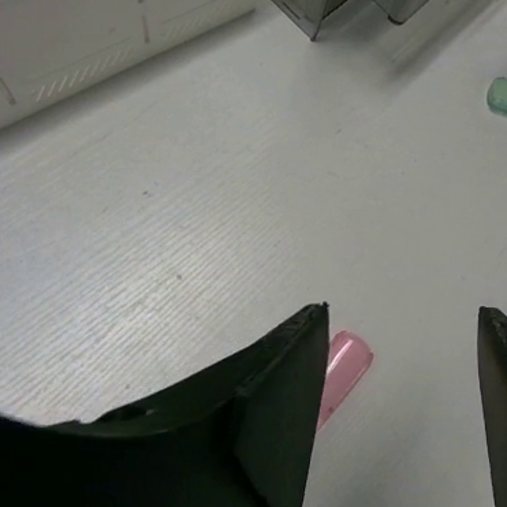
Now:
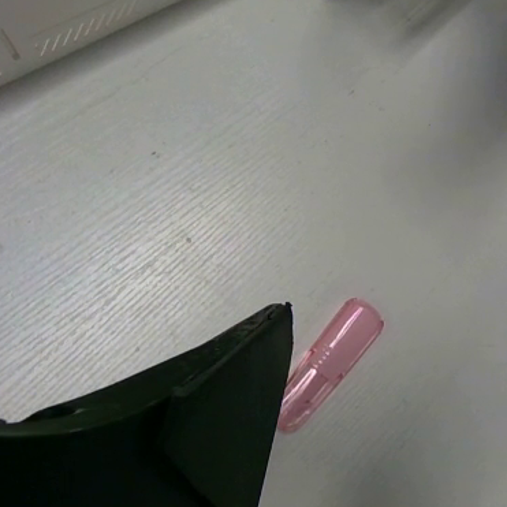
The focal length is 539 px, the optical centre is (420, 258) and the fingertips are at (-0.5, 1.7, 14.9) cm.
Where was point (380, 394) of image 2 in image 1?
[371, 426]
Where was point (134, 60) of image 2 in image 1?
[127, 104]
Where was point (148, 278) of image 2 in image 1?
[138, 315]
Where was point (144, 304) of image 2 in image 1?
[134, 341]
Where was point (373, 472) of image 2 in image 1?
[364, 506]
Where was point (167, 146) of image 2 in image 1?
[158, 186]
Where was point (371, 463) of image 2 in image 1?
[362, 497]
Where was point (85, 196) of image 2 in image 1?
[77, 235]
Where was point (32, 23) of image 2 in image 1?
[29, 71]
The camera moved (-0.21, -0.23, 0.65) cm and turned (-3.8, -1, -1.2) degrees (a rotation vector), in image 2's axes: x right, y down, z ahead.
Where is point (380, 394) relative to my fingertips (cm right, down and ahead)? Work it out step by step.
Match in image 1: (371, 426)
Lens distortion: small
Corrected for the turn = (371, 426) rotated by (3.8, 1, 1.2) degrees = (378, 386)
Parallax in y = 386 - 394 = -8 px, too small to triangulate
Estimated depth: about 32.6 cm
Right of the camera = (x - centre x) * depth / focal length = (380 - 420) * 32.6 / 539 = -2.4 cm
Down from the camera = (y - centre y) * depth / focal length = (394 - 258) * 32.6 / 539 = 8.2 cm
From the fingertips = (right, down, depth) - fingertips = (-2.4, 8.2, 32.6) - (-0.5, 1.7, 14.9) = (-1.9, 6.5, 17.7) cm
Between the fingers? no
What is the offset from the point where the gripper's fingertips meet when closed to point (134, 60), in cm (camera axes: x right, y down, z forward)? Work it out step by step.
Match in image 1: (127, 104)
Lens distortion: small
Corrected for the turn = (127, 104) rotated by (3.8, 1, 1.2) degrees = (137, 60)
Parallax in x = 137 - 134 = 3 px, too small to triangulate
Estimated depth: about 31.3 cm
Right of the camera: about -16.8 cm
Down from the camera: about -11.6 cm
From the fingertips = (right, down, depth) - fingertips = (-16.8, -11.6, 31.3) - (-0.5, 1.7, 14.9) = (-16.3, -13.3, 16.4) cm
Between the fingers? no
